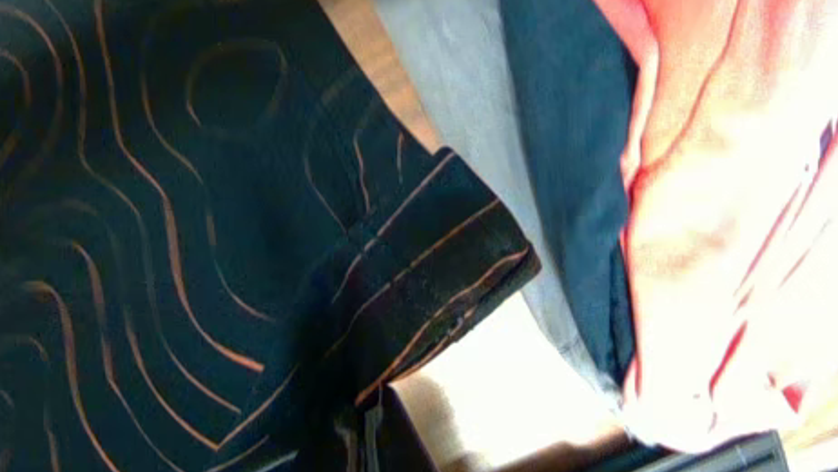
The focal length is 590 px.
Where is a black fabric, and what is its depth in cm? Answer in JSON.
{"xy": [574, 69], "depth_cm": 20.6}
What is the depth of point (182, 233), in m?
0.25
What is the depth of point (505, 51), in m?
0.23
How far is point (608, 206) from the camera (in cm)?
22.2
